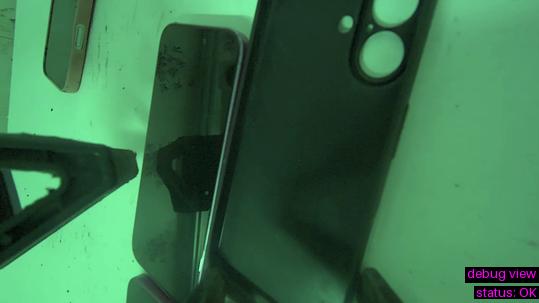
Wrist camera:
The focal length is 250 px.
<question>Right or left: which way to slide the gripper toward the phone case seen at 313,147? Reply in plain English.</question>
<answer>With respect to the fingers, the phone case seen at 313,147 is located on the right.</answer>
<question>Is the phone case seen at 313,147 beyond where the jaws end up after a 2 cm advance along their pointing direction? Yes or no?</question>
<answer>Yes</answer>
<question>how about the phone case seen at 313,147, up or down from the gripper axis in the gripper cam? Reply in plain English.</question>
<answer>For pointing at the phone case seen at 313,147, the required shift in the wrist image is up.</answer>
